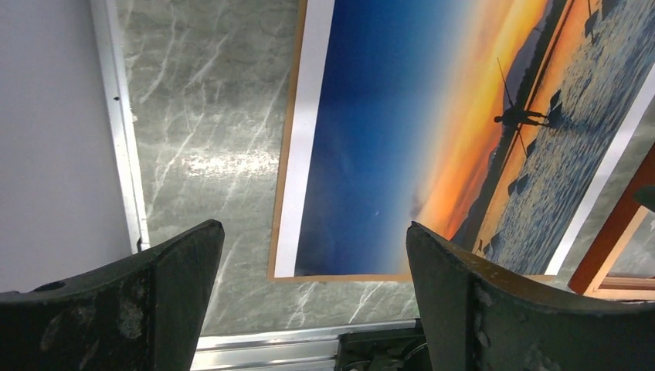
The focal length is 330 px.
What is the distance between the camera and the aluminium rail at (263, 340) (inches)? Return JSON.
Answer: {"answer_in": 12.6}
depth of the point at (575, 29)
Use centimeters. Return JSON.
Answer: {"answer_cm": 24.3}
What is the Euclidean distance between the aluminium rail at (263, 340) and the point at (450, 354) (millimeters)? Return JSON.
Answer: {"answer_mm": 263}
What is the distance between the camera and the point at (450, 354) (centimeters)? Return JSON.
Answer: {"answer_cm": 9.6}
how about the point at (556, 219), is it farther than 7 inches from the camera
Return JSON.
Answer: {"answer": true}
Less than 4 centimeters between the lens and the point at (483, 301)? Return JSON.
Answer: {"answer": false}
